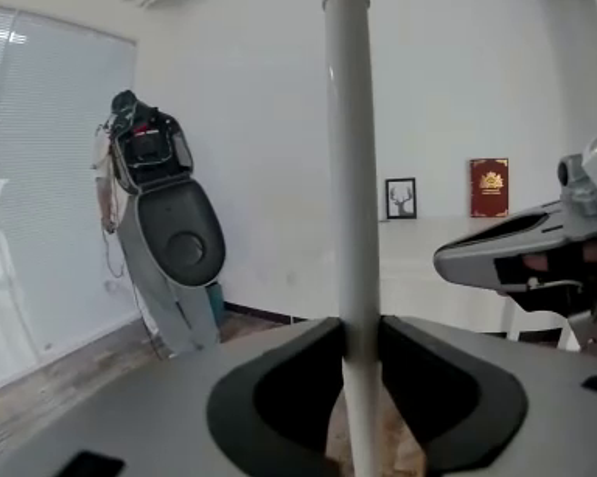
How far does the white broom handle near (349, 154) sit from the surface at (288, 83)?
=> 1.422 m
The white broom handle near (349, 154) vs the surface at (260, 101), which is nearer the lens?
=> The white broom handle near (349, 154)
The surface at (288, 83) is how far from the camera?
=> 1.211 m
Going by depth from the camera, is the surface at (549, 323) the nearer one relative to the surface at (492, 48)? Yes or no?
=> No
